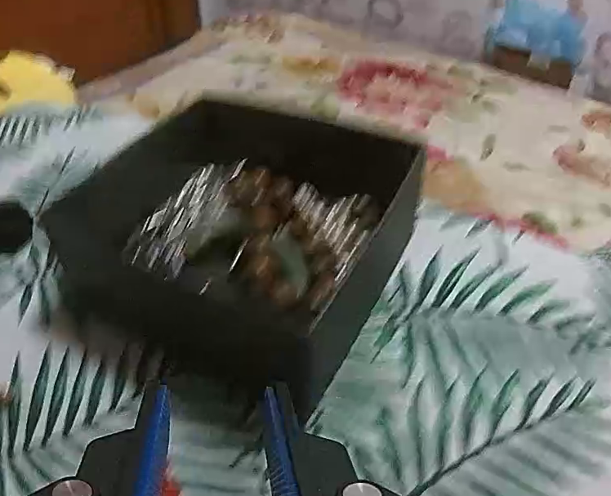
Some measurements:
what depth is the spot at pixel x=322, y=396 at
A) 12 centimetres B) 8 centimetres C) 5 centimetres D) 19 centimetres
D
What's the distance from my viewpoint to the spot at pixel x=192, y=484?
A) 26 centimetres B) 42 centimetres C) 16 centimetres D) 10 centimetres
C
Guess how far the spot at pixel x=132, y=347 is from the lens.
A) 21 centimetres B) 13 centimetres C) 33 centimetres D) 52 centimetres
A
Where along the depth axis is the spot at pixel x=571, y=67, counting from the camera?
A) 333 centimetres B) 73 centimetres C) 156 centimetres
C
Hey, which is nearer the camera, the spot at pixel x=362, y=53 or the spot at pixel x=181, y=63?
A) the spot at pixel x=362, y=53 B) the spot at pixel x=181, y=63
B
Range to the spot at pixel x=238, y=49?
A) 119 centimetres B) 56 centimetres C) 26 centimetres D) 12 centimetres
A
